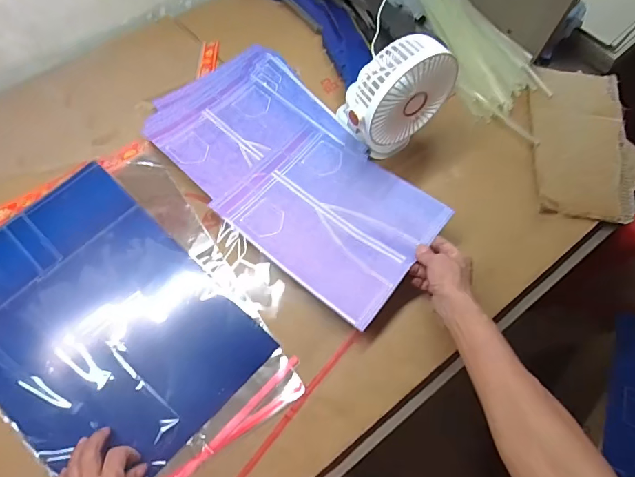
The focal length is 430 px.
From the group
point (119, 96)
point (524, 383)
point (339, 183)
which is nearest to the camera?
point (524, 383)

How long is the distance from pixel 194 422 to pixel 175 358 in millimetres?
82

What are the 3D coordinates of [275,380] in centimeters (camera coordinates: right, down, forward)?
(-5.4, 18.0, 53.9)

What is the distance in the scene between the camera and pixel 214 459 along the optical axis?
504mm

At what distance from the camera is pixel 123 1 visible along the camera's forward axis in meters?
0.780

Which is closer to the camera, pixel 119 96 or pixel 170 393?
pixel 170 393

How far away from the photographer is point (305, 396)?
535 millimetres

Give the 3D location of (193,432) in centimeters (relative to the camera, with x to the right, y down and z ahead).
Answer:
(-15.0, 23.4, 51.5)

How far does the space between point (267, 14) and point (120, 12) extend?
0.893 feet

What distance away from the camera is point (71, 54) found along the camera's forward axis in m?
0.785

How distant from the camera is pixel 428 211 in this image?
59.9 cm

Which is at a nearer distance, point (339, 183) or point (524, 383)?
point (524, 383)

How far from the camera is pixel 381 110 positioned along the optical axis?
56.0 centimetres

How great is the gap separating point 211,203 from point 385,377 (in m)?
0.339

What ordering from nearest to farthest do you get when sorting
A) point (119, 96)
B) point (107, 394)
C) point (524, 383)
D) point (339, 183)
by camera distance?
point (524, 383) → point (107, 394) → point (339, 183) → point (119, 96)

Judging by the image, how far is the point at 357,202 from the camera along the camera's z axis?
24.62 inches

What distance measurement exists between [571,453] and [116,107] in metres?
0.782

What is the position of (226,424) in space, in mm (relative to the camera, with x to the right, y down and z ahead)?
(-110, 226, 518)

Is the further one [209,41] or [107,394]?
[209,41]

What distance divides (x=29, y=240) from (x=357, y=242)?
1.464 feet

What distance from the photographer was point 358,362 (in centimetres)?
55.9

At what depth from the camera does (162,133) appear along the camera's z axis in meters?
0.660

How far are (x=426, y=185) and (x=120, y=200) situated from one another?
457 millimetres
